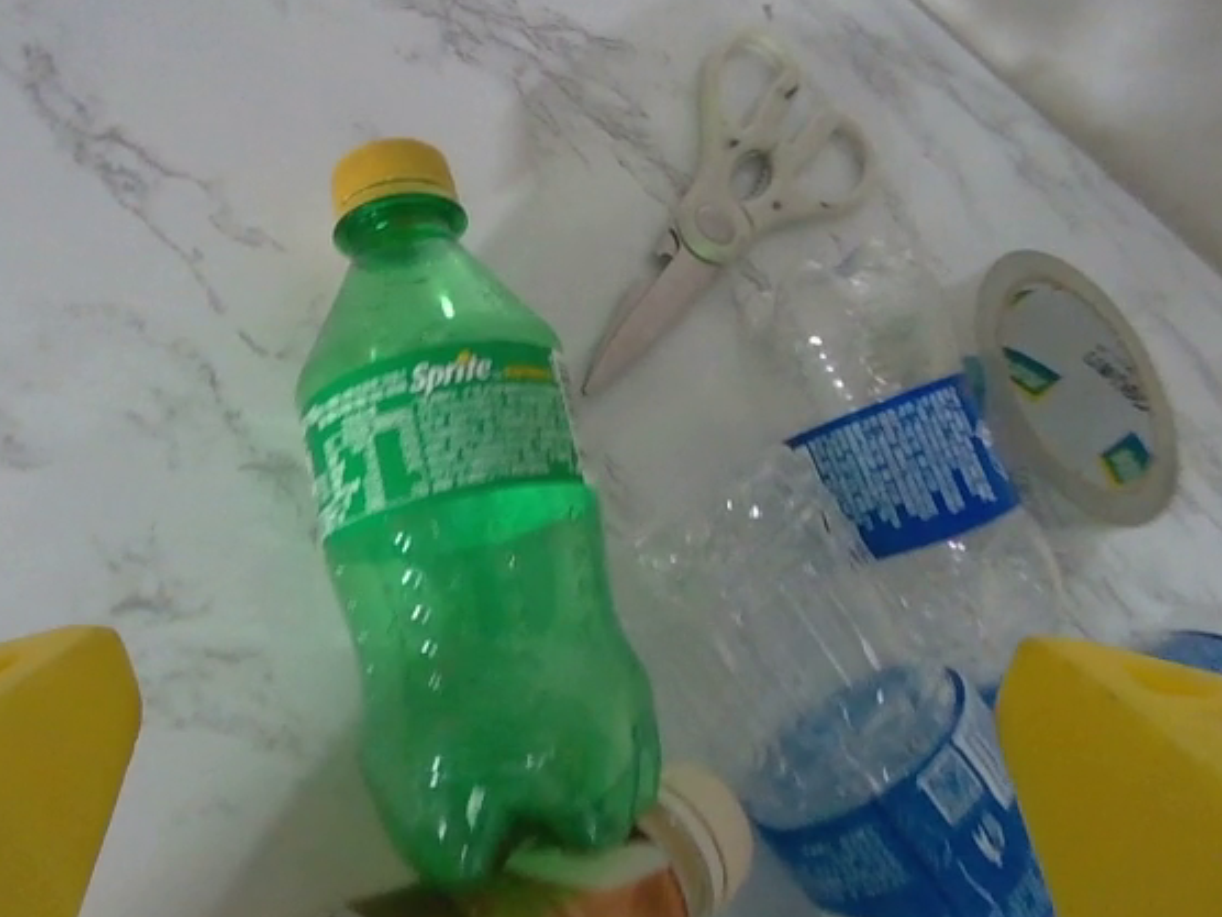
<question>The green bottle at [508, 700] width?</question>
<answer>2.1 inches</answer>
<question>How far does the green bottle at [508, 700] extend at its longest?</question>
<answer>6.1 inches</answer>
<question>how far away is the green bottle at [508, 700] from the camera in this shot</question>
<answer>6.3 inches</answer>
